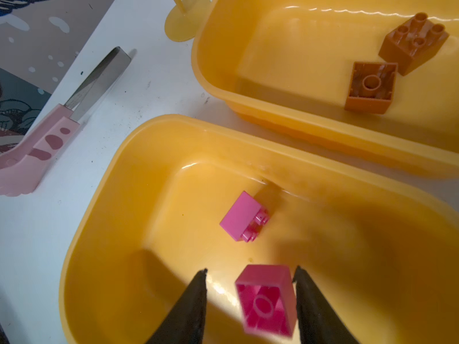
* **side offset the blurred pink lego at (265, 299) (mm; count right as positive):** +8
* **distance camera to the blurred pink lego at (265, 299) (mm):** 116
